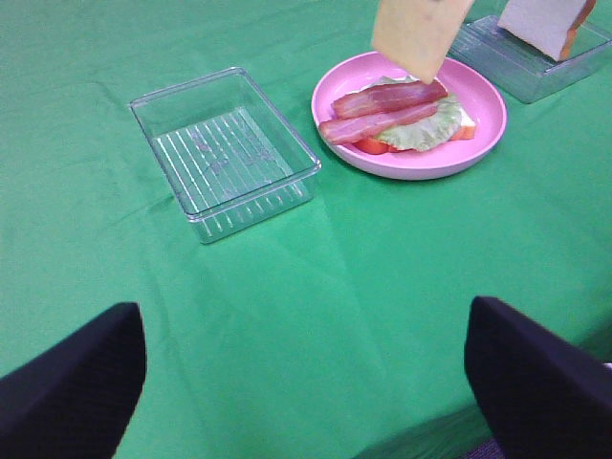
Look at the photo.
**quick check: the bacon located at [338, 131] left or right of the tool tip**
right

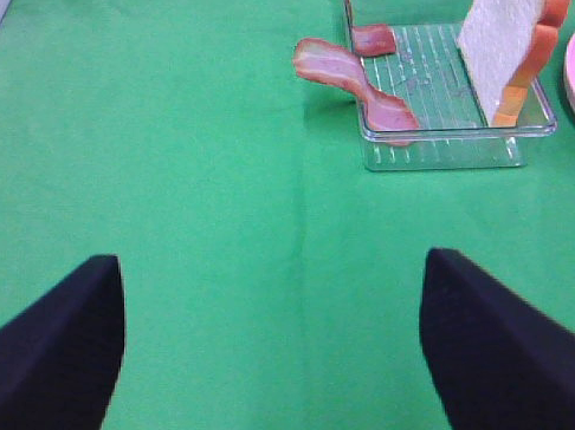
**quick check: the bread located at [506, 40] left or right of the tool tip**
right

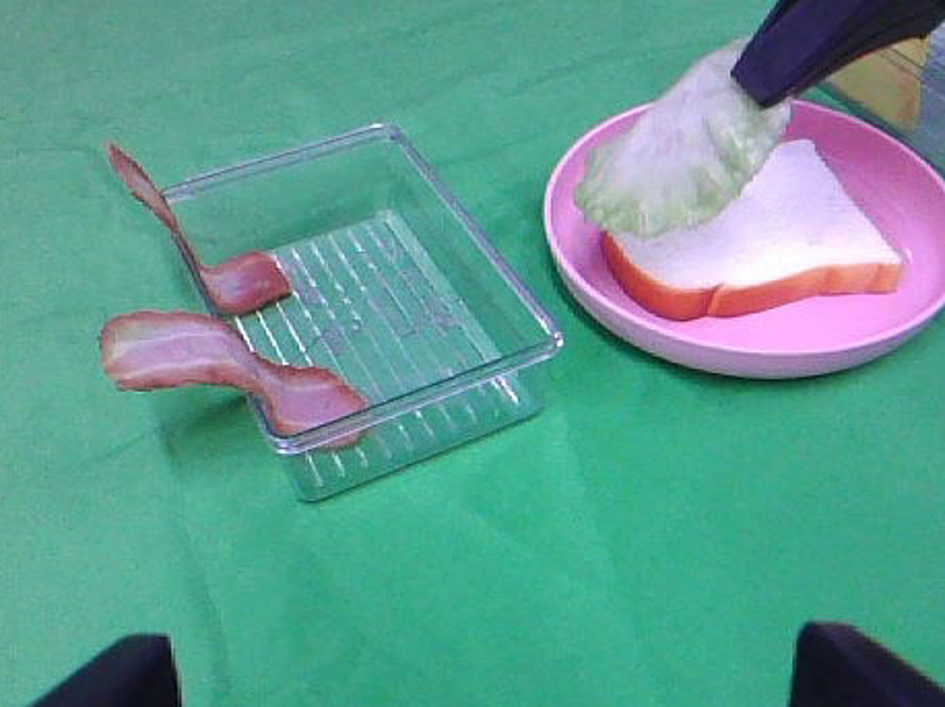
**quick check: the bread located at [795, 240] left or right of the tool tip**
right

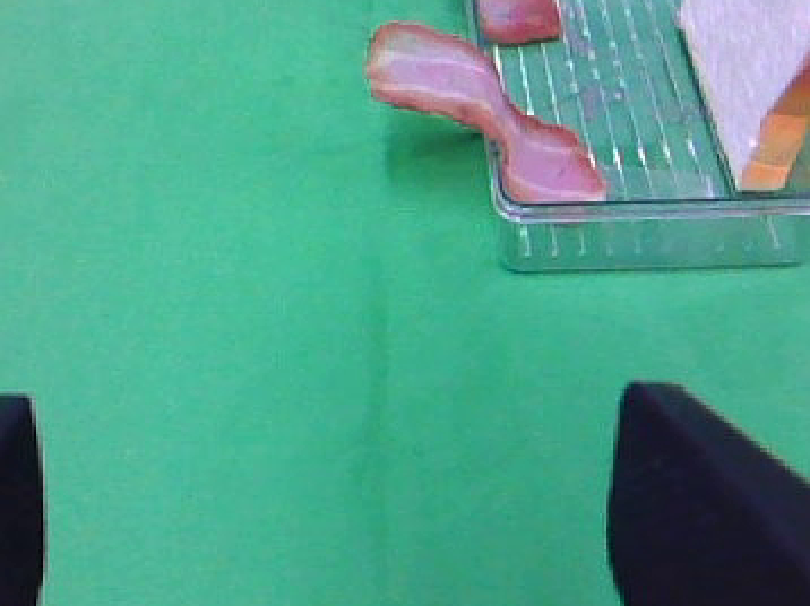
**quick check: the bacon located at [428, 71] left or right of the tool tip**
right

